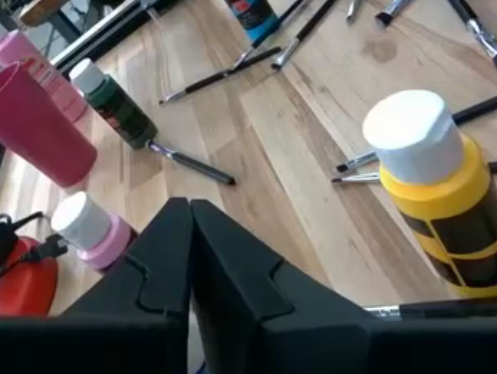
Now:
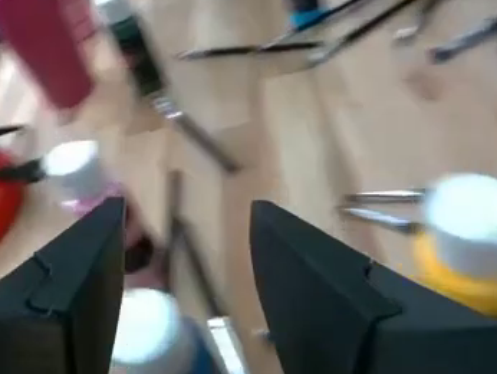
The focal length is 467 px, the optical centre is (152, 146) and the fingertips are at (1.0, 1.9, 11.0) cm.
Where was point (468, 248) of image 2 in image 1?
[411, 154]
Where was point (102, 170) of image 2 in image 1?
[99, 211]
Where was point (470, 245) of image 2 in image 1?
[411, 150]
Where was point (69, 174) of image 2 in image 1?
[69, 221]
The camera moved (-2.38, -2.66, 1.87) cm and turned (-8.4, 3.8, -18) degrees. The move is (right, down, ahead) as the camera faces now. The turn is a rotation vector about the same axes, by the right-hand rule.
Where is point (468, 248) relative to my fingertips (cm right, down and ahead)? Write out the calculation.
In image 1: (411, 154)
Lens distortion: small
Corrected for the turn = (411, 154) rotated by (8.4, -3.8, 18) degrees = (367, 160)
Shift in x = 367 - 468 = -101 px
Pixels from centre = 367 - 152 = 215 px
Depth = (focal length × move right - pixels from centre × move ahead) / shift = (467 × (-2.38) - 215 × 1.87) / (-101) = (-1111.46 - 402.05) / (-101) = -1513.51 / (-101) = 15.0 cm
Right of the camera ≈ 10.3 cm
Down from the camera ≈ 3.3 cm
From the fingertips = (right, down, depth) - fingertips = (10.3, 3.3, 15.0) - (1.0, 1.9, 11.0) = (9.3, 1.4, 4.0) cm
Between the fingers? no
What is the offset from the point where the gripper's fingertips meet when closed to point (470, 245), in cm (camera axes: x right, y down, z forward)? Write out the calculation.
In image 1: (411, 150)
Lens distortion: small
Corrected for the turn = (411, 150) rotated by (8.4, -3.8, 18) degrees = (369, 156)
Shift in x = 369 - 470 = -101 px
Pixels from centre = 369 - 152 = 217 px
Depth = (focal length × move right - pixels from centre × move ahead) / shift = (467 × (-2.38) - 217 × 1.87) / (-101) = (-1111.46 - 405.79) / (-101) = -1517.25 / (-101) = 15.0 cm
Right of the camera = (x - centre x) × depth / focal length = (470 - 152) × 15.0 / 467 = 10.2 cm
Down from the camera = (y - centre y) × depth / focal length = (245 - 146) × 15.0 / 467 = 3.2 cm
From the fingertips = (right, down, depth) - fingertips = (10.2, 3.2, 15.0) - (1.0, 1.9, 11.0) = (9.2, 1.3, 4.0) cm
Between the fingers? no
